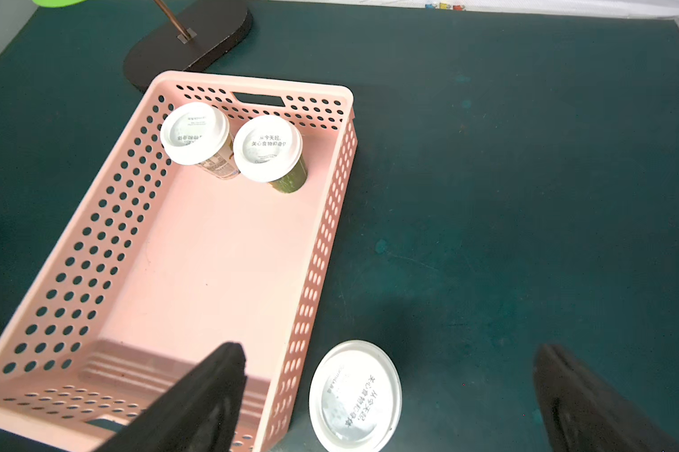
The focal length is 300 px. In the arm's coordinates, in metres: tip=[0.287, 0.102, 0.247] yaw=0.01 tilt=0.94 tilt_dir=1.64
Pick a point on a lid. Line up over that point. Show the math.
Lid: pixel (355, 391)
Going straight down, the gripper lands at: (404, 357)
Offset right in the image ≈ -0.037 m
Offset up in the image ≈ -0.021 m
Image right, in the arm's axes = (cos(yaw), sin(yaw)) = (cos(0.01), sin(0.01)) = (1.000, 0.010)
Image up, in the arm's axes = (-sin(yaw), cos(yaw)) = (-0.010, 1.000)
Move = offset right × image right + offset up × image up = -0.037 × (1.000, 0.010) + (-0.021) × (-0.010, 1.000) = (-0.037, -0.021) m
New position = tip + move = (0.287, 0.102) + (-0.037, -0.021) = (0.250, 0.081) m
Length of the move = √((-0.037)² + (-0.021)²) = 0.043 m
Already lined up (within 0.02 m)? 0.043 ≥ 0.02, so no
